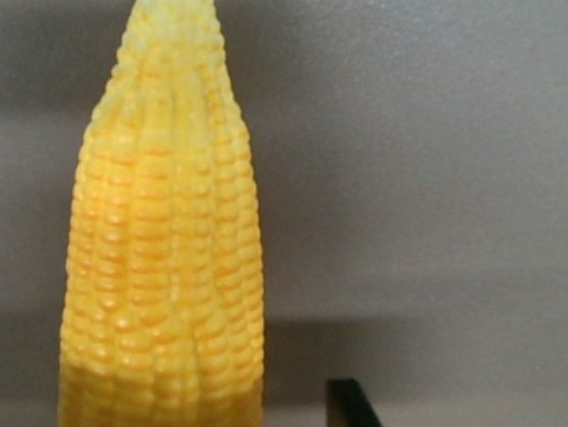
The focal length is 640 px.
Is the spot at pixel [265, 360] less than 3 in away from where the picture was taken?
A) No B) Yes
A
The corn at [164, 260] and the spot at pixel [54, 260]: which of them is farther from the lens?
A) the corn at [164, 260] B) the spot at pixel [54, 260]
B
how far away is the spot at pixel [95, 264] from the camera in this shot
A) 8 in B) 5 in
B
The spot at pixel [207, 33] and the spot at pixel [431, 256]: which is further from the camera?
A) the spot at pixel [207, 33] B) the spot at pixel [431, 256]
B
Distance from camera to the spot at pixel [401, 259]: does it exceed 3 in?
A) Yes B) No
A
